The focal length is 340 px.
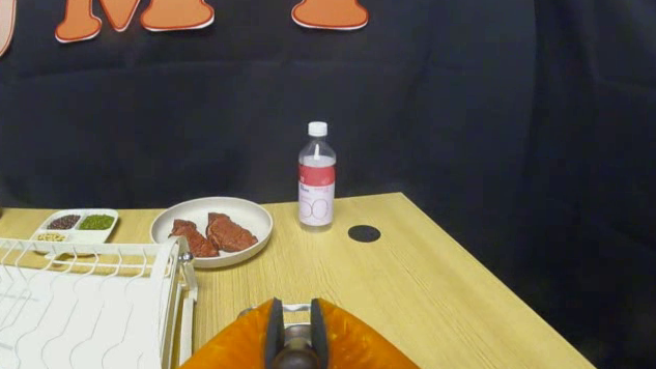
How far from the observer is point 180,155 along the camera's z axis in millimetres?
630

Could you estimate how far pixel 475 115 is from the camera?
70.1 cm

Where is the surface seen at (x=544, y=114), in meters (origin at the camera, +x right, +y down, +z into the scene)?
(0.508, -0.173, 0.656)

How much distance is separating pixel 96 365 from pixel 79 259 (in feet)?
0.74

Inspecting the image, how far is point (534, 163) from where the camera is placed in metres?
0.71

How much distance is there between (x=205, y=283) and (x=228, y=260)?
47mm

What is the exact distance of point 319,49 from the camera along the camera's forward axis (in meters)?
0.60

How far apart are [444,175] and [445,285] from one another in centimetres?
43.4

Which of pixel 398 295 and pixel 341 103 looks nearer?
pixel 398 295

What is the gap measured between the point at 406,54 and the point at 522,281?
2.340ft

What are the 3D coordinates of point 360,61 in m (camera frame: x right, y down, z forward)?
(0.068, -0.277, 0.632)

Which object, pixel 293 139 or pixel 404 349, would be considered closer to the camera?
pixel 404 349

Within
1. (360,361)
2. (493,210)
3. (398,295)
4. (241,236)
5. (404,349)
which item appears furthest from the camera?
(493,210)

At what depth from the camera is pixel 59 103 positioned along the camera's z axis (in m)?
0.52

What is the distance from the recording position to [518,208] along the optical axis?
30.38 inches

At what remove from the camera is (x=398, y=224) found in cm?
55.2

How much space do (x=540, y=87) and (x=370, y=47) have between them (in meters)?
0.42

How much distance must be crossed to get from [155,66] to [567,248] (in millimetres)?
989

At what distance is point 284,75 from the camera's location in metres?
0.61

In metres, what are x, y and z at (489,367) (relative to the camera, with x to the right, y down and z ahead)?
(0.162, 0.205, 0.256)

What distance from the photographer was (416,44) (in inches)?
25.19

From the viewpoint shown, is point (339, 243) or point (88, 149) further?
point (88, 149)

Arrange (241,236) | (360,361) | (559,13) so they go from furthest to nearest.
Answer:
(559,13), (241,236), (360,361)
